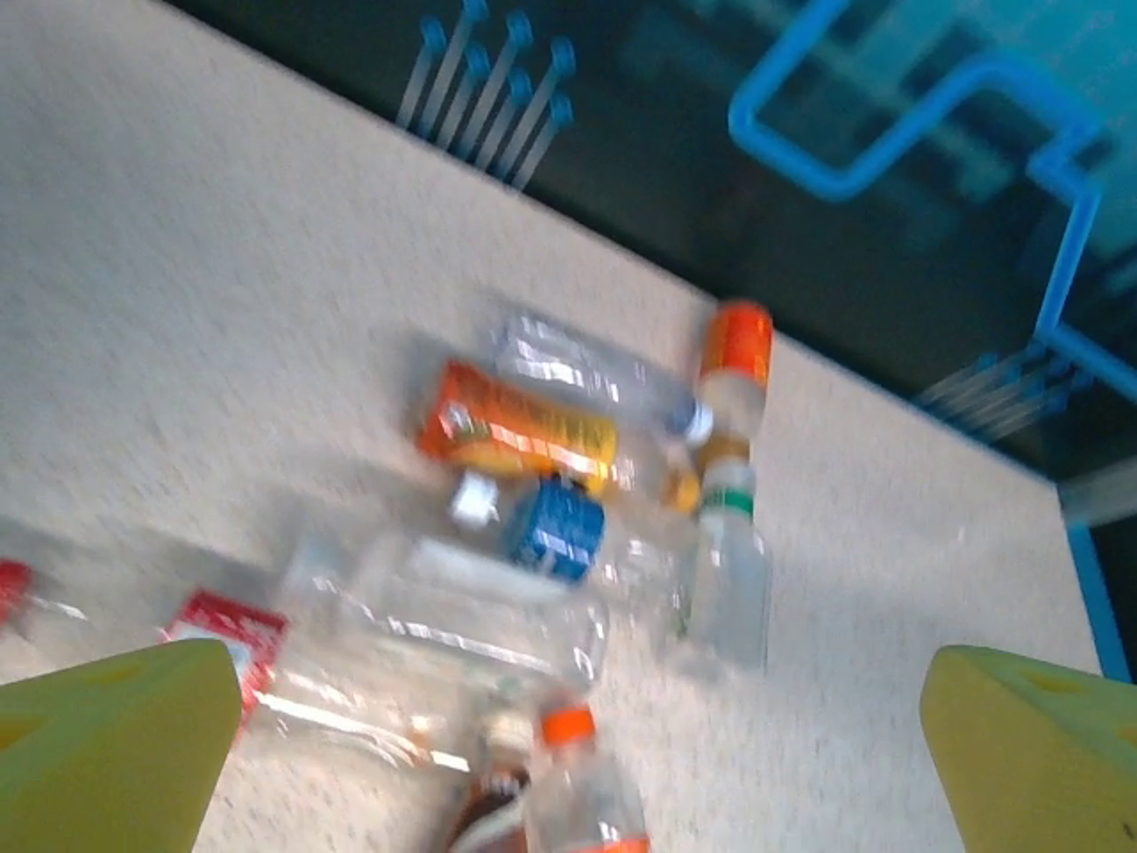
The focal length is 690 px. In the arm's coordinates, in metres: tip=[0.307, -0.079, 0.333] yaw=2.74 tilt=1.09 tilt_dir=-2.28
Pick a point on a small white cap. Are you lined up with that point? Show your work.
Small white cap: pixel (475, 496)
Where the gripper would land, going straight down: (257, 784)
Offset right in the image ≈ 0.082 m
Offset up in the image ≈ 0.154 m
Image right, in the arm's axes = (cos(yaw), sin(yaw)) = (cos(2.74), sin(2.74)) = (-0.920, 0.391)
Image up, in the arm's axes = (-sin(yaw), cos(yaw)) = (-0.391, -0.920)
Move = offset right · image right + offset up · image up = 0.082 · (-0.920, 0.391) + 0.154 · (-0.391, -0.920) = (-0.136, -0.110) m
Target = tip + move = (0.307, -0.079) + (-0.136, -0.110) = (0.171, -0.189) m
Distance to move = √((-0.136)² + (-0.110)²) = 0.175 m
Lined up (within 0.02 m)? 0.175 ≥ 0.02, so no
